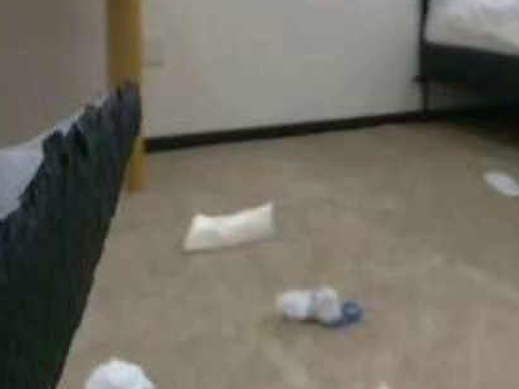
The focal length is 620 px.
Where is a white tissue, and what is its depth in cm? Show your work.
Position in the image: (253, 225)
Endpoints: (187, 235), (274, 221)
Size in the image = sqrt((274 - 187)**2 + (235 - 221)**2) = 88 px
True size ~ 24.1 cm
Distance = focal length * true size / size in the image = 620 * 24.1 / 88 = 169.8 cm
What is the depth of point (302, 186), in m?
2.216
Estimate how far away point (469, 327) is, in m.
1.333
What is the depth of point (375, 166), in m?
2.490
